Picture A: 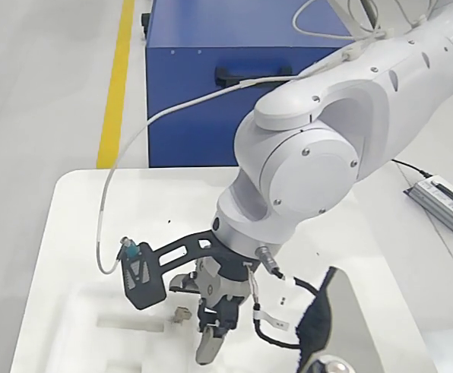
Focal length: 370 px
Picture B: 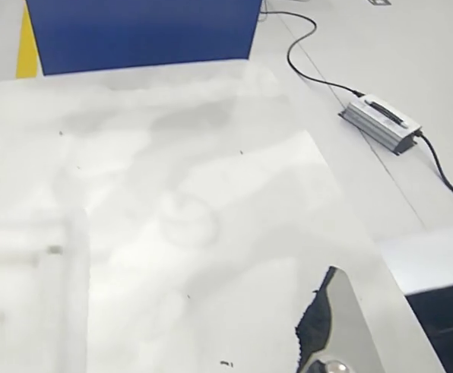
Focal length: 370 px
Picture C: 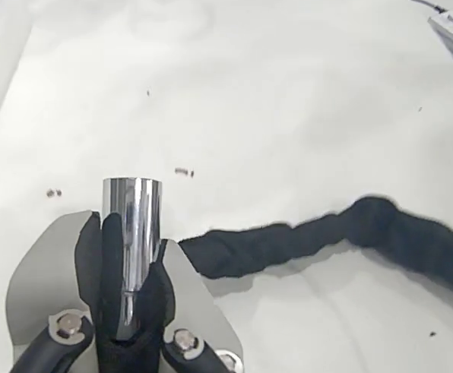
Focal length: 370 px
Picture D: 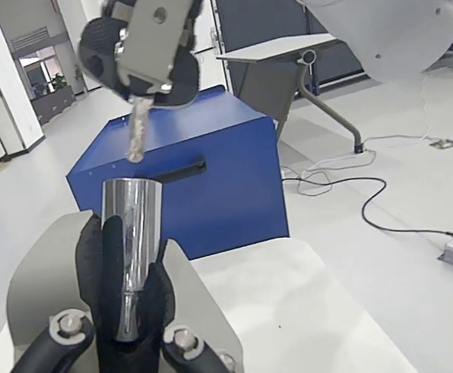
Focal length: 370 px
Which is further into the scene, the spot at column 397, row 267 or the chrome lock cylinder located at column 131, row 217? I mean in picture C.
the spot at column 397, row 267
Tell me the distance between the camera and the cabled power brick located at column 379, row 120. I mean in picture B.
roughly 160.5 centimeters
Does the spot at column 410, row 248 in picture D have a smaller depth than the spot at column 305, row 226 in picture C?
no
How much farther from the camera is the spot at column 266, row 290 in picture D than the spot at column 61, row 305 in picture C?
50.8 centimeters
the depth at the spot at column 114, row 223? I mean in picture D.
roughly 10.9 centimeters
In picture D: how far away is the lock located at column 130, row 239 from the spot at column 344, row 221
roughly 194.5 centimeters
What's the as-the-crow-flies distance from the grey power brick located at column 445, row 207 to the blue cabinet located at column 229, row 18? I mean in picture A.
roughly 124.4 centimeters
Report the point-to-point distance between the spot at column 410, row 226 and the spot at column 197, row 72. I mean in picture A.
roughly 123.7 centimeters
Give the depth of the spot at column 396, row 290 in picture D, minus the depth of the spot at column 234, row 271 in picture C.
124.0 centimeters
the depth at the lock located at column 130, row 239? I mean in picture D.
roughly 10.7 centimeters
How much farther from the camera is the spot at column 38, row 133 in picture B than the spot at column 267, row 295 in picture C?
33.0 centimeters
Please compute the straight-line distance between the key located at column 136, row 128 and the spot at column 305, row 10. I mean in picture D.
roughly 454.3 centimeters
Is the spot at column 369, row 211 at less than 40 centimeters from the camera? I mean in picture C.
yes
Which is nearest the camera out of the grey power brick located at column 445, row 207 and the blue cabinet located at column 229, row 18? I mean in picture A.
the blue cabinet
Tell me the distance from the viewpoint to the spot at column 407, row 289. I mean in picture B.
roughly 74.1 centimeters
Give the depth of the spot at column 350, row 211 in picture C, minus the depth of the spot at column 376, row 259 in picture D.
-140.8 centimeters
